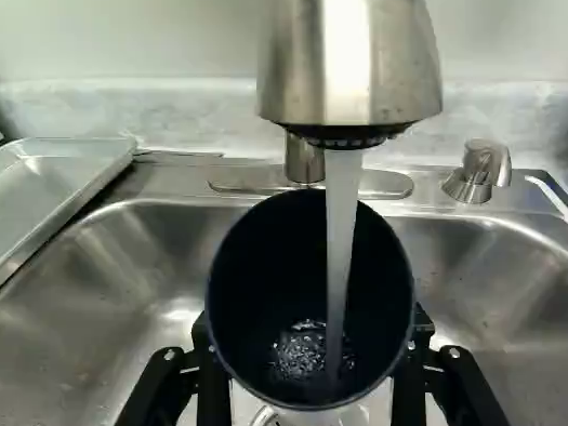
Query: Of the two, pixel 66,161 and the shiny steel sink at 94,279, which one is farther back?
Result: pixel 66,161
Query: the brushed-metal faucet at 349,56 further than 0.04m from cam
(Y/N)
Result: Y
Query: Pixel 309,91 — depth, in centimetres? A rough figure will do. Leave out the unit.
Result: 6
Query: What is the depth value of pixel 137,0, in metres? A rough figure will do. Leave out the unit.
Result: 0.34
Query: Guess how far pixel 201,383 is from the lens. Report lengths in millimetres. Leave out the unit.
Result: 105
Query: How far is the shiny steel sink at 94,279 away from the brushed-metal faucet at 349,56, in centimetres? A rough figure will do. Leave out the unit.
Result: 38
